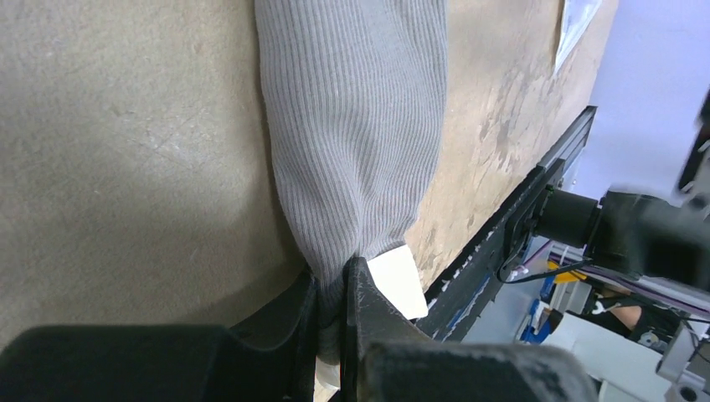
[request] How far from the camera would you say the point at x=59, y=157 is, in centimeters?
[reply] The camera is 7.4 centimeters from the point at x=59, y=157.
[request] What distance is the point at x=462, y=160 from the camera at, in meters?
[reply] It's about 0.245 meters away.
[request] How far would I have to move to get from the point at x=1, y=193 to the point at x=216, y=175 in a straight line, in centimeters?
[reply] The distance is about 4.5 centimeters.
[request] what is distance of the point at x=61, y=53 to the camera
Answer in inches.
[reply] It's 2.7 inches away.
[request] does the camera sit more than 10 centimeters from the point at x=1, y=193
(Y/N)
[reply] N
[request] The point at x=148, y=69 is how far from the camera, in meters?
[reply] About 0.081 meters from the camera.
